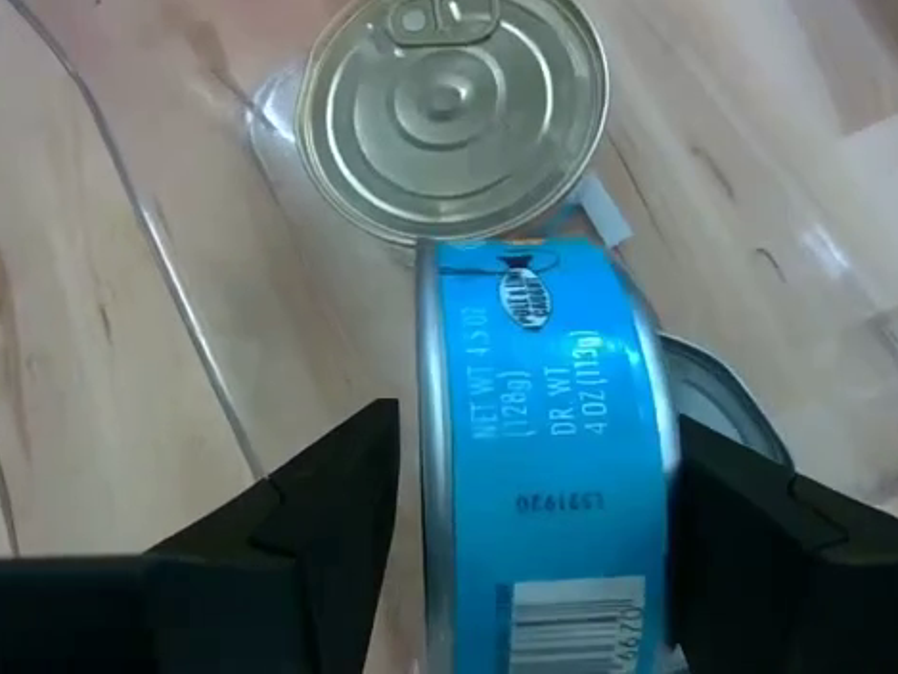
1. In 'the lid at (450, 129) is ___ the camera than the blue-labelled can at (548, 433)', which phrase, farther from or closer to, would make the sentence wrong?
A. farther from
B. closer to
B. closer to
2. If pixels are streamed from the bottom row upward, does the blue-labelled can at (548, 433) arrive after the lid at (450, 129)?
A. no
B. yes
A. no
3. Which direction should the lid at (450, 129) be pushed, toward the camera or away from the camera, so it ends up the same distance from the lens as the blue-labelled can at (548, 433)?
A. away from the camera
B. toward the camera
B. toward the camera
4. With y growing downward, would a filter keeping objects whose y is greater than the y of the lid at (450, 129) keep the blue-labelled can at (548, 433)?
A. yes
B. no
A. yes
